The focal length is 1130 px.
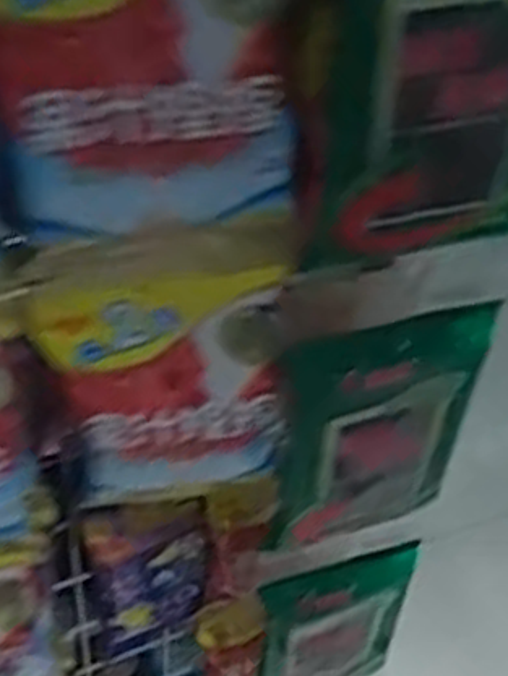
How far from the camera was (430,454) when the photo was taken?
18.90 inches

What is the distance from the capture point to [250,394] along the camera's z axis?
1.432 ft

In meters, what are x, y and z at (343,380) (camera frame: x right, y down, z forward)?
(0.033, 0.016, 0.420)

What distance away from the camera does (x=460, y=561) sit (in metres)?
1.569

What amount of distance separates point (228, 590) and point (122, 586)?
0.062 metres

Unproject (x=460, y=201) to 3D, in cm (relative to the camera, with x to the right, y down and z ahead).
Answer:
(6.8, -4.4, 37.7)

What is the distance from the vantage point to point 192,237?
394mm

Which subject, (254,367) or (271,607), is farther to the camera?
(271,607)

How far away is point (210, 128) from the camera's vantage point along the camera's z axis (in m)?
0.354

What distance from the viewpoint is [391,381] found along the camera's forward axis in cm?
43.3

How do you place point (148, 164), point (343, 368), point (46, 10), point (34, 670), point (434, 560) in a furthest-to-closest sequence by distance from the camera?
point (434, 560) → point (34, 670) → point (343, 368) → point (148, 164) → point (46, 10)

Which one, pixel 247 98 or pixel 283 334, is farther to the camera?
pixel 283 334

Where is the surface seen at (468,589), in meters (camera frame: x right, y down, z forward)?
(0.300, 0.351, 1.543)

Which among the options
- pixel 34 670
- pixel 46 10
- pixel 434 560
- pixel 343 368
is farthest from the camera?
pixel 434 560

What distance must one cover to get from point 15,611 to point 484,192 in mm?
259

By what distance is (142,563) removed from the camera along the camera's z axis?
593mm

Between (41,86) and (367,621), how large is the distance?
341 mm

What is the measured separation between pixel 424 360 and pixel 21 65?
18.6 centimetres

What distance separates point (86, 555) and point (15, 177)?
27.1cm

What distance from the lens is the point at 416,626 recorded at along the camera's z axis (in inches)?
58.12

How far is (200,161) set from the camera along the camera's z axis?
1.196 feet

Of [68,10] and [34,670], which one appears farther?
[34,670]

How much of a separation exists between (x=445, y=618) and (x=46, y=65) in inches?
50.77
